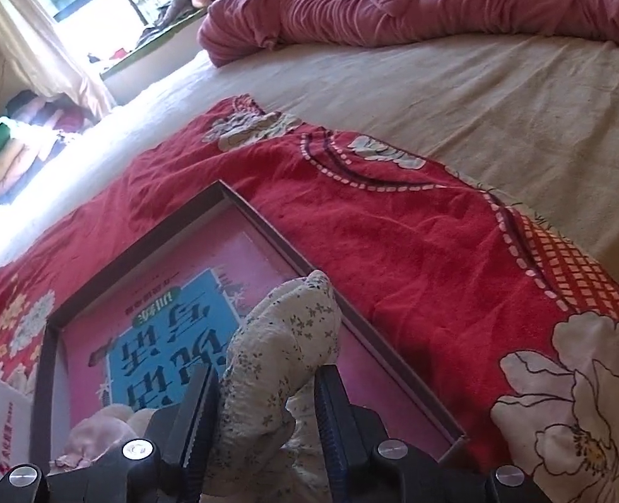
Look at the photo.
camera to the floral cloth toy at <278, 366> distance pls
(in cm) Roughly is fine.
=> 11
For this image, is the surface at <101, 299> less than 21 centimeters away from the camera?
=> no
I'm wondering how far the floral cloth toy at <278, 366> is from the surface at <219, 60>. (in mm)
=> 1144
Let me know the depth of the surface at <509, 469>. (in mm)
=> 66
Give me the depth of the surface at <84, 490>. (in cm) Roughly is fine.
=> 6
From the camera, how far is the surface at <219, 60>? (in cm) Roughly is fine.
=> 105
